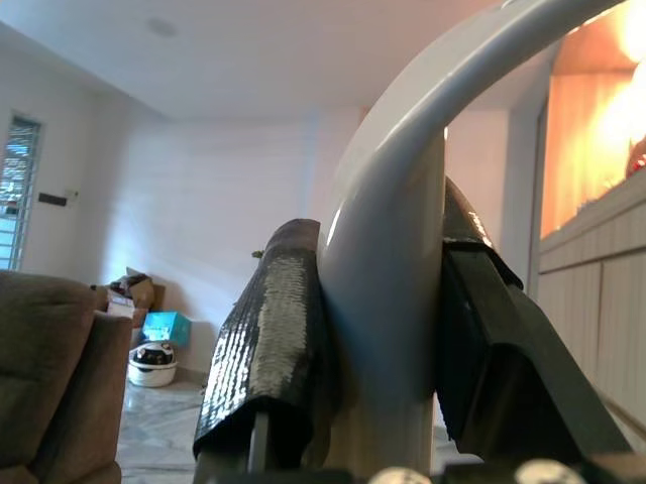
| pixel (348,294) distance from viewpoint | 6.7 centimeters |
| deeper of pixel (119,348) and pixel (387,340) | pixel (119,348) |
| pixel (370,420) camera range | 7.6 centimeters |
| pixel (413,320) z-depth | 6.8 centimeters |
